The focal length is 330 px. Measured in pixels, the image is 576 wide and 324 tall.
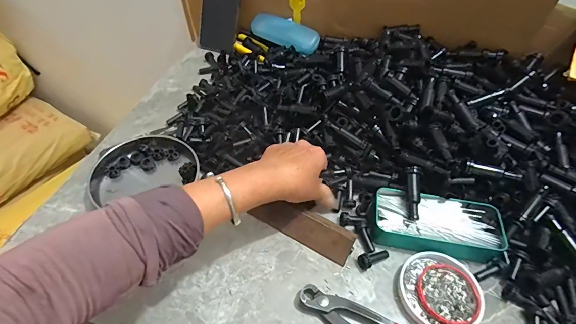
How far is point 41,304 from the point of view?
0.21 meters

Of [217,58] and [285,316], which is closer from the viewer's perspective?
[285,316]

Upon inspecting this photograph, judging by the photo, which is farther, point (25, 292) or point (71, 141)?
point (71, 141)

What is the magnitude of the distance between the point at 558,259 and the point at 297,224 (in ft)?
1.05

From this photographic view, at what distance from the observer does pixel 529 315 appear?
0.38m

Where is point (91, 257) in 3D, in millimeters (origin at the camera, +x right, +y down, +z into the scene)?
(-143, 69, 240)

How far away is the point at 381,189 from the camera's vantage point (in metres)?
0.45

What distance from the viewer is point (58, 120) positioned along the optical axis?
44.55 inches

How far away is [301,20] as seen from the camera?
699mm

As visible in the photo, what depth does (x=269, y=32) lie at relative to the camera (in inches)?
27.69

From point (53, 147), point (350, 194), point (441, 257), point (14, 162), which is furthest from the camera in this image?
point (53, 147)

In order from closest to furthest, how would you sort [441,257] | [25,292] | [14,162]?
1. [25,292]
2. [441,257]
3. [14,162]

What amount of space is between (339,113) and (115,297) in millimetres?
393

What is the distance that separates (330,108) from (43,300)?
431mm

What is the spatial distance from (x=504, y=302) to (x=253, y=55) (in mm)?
567

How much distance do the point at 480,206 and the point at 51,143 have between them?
4.012 ft

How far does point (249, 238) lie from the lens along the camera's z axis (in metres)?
0.43

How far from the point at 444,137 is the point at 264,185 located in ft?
0.88

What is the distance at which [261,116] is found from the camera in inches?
21.63

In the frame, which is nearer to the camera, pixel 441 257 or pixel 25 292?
pixel 25 292

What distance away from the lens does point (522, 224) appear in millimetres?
437

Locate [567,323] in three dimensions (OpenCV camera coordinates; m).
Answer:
(0.306, 0.176, 0.373)

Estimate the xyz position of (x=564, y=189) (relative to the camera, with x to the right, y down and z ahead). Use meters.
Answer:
(0.370, 0.037, 0.457)
